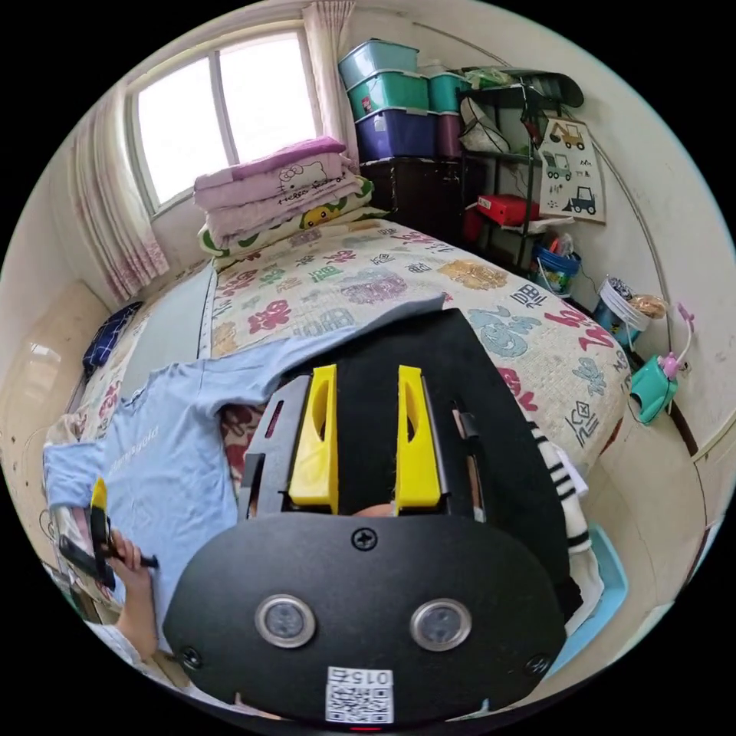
Tell me the distance from the viewpoint to pixel [503, 288]. I need it in cm. -> 54.0 cm
So how far away from us is pixel [470, 376] in this picture? I need it in cm. -> 27.7 cm
Would you say pixel [381, 390] lies more than 50 cm from where the camera is? -> no
